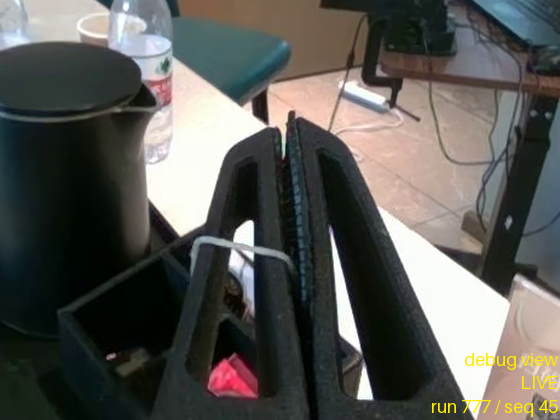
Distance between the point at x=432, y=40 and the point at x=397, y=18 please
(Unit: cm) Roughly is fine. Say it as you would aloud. seven centimetres
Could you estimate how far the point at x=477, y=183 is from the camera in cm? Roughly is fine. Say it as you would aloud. two hundred thirty centimetres
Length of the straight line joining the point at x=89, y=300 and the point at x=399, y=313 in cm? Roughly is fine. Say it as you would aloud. forty-five centimetres
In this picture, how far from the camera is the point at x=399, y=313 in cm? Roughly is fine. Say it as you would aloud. nine centimetres
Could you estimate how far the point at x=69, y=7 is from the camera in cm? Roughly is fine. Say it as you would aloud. one hundred eighteen centimetres
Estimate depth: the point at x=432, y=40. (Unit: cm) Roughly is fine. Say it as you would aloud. one hundred twenty-three centimetres
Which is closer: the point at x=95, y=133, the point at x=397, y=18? the point at x=95, y=133
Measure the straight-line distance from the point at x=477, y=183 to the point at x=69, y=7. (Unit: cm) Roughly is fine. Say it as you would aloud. one hundred forty-five centimetres
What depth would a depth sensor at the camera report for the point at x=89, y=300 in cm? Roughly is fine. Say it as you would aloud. fifty-two centimetres
